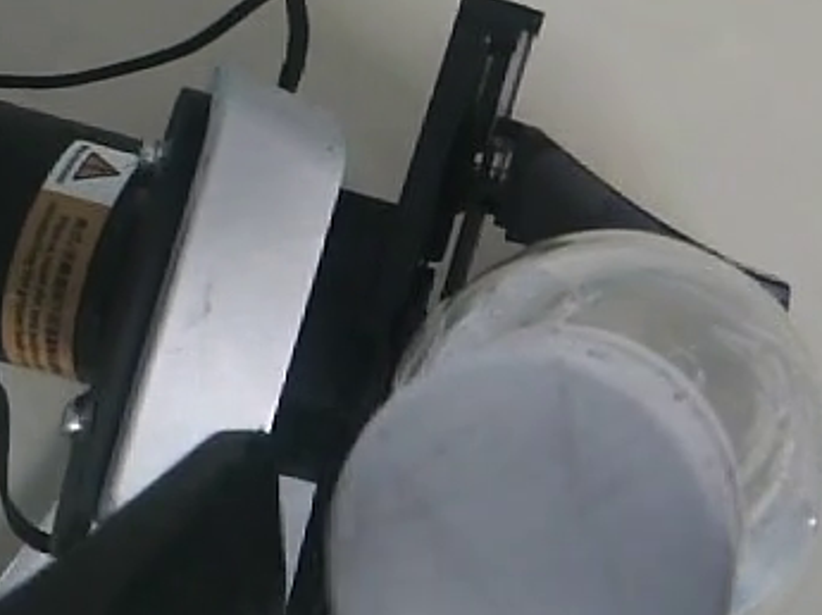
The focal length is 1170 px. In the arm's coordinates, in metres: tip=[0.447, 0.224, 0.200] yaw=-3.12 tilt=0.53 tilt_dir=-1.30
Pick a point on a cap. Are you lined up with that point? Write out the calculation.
Cap: at (537, 549)
Where the gripper would land: (595, 517)
Error right in the picture ~ -0.004 m
Error up in the picture ~ -0.001 m
Picture right, in the arm's axes = (cos(yaw), sin(yaw)) = (cos(-3.12), sin(-3.12)) = (-1.000, -0.022)
Picture up, in the arm's axes = (-sin(yaw), cos(yaw)) = (0.022, -1.000)
Move = error right * picture right + error up * picture up = -0.004 * (-1.000, -0.022) + (-0.001) * (0.022, -1.000) = (0.004, 0.001) m
New position = tip + move = (0.447, 0.224) + (0.004, 0.001) = (0.451, 0.225) m
Length of the move = sqrt(0.004**2 + 0.001**2) = 0.004 m
Lined up (within 0.02 m)? 0.004 < 0.02, so yes
